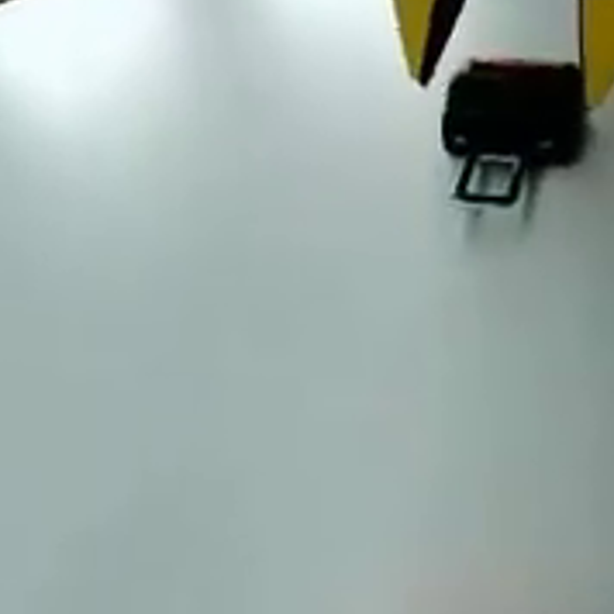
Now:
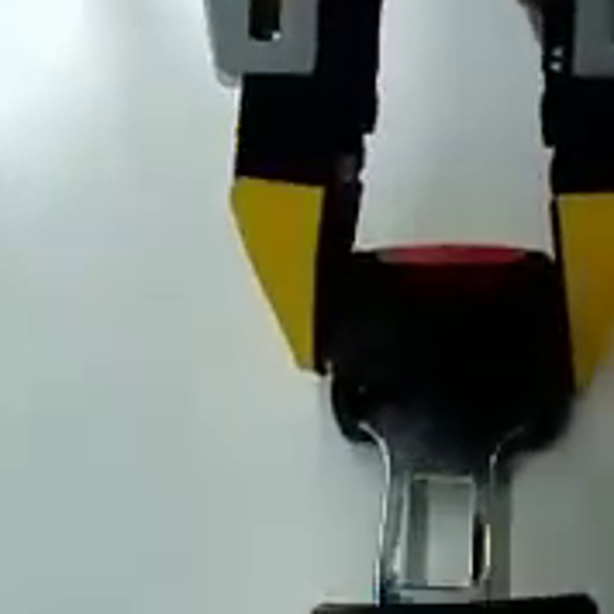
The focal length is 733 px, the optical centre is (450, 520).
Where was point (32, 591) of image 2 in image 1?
[108, 583]
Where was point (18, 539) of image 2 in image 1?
[98, 535]
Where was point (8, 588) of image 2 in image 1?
[85, 578]
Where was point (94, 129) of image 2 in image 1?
[185, 150]
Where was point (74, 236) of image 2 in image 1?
[163, 253]
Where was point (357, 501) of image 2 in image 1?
[417, 526]
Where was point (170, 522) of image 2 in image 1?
[243, 531]
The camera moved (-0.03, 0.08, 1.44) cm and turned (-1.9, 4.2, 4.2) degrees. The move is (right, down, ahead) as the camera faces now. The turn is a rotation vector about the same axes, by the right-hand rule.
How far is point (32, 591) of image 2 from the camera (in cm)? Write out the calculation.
In image 1: (108, 583)
Lens distortion: too large to triangulate
Estimated depth ≈ 15.0 cm
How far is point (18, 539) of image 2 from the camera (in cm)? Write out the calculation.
In image 1: (98, 535)
Lens distortion: too large to triangulate
Estimated depth ≈ 15.6 cm
